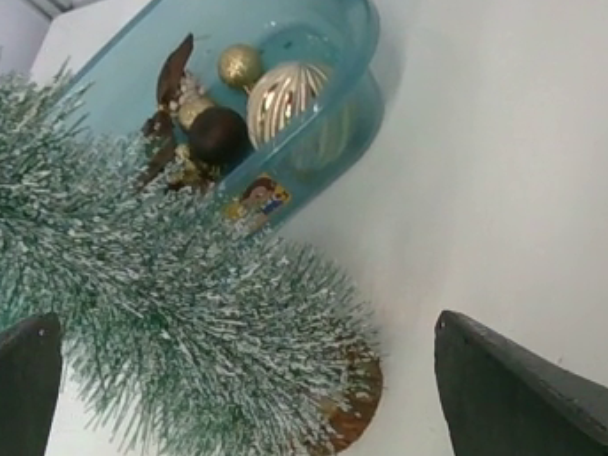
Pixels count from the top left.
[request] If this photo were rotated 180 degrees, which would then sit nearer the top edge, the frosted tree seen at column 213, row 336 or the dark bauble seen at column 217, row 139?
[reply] the frosted tree
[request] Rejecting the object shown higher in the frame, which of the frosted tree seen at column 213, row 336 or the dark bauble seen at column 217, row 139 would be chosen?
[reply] the frosted tree
